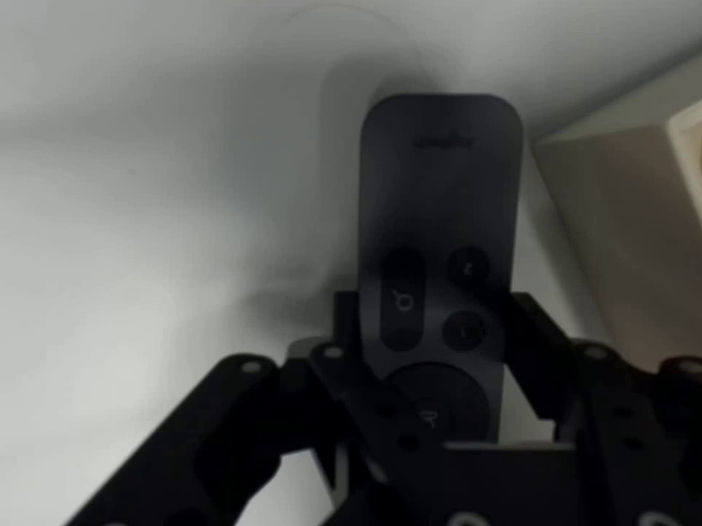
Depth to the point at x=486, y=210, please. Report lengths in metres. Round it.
0.15 m, roughly.
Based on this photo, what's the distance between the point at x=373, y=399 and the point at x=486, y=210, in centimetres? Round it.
Somewhere around 7 cm.
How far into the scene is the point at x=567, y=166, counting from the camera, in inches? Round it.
It's roughly 7 in from the lens.
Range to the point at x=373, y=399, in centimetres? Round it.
10 cm from the camera.
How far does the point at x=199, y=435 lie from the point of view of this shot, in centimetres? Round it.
Depth: 9 cm.
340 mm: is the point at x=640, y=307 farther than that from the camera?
No
